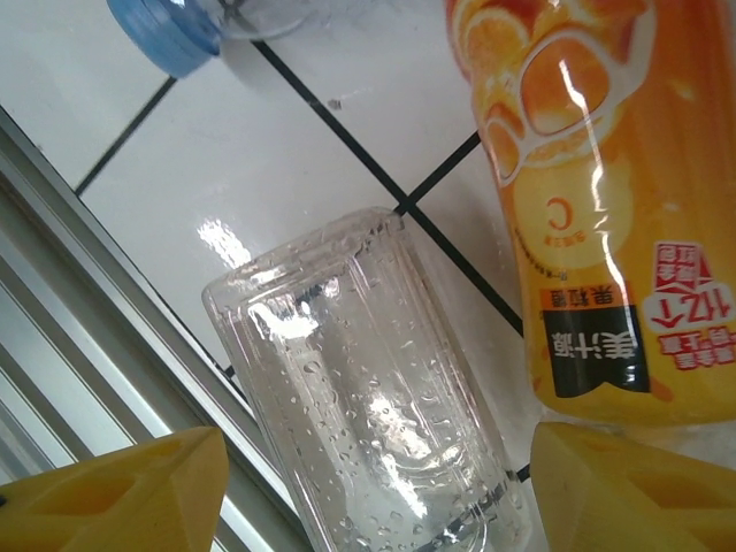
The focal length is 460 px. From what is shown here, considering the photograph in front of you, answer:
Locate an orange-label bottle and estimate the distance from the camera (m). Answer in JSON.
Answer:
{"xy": [587, 207], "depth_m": 0.100}

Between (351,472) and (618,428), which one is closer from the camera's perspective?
(618,428)

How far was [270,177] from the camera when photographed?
0.173 meters

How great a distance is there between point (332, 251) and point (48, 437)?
0.158 m

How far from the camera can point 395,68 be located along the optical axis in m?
0.160

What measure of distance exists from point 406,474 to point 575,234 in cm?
11.0

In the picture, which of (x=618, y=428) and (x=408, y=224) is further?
(x=408, y=224)

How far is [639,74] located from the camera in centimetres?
9.1

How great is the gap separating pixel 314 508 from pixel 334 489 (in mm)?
10

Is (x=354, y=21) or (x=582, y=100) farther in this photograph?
(x=354, y=21)

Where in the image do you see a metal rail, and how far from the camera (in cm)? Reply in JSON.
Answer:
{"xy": [92, 288], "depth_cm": 19.2}

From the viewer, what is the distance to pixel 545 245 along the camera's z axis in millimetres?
109

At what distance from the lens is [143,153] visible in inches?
7.20

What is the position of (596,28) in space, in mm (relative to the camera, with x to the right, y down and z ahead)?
(47, -52, 92)

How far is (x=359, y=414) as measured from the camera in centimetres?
17.1

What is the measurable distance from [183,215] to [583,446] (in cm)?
16.2

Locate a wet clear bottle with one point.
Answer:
(380, 403)

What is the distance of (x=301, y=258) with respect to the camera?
172 mm

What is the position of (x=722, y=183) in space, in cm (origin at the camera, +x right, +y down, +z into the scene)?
(7.1, -2.0, 9.0)

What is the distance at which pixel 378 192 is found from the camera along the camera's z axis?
0.165 metres
